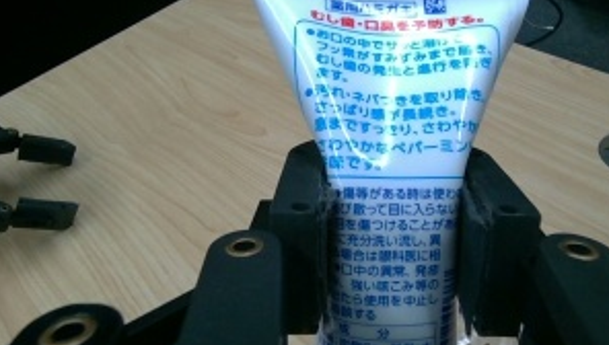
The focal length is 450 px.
the toothpaste tube at (393, 122) depth estimate (meters):
0.084
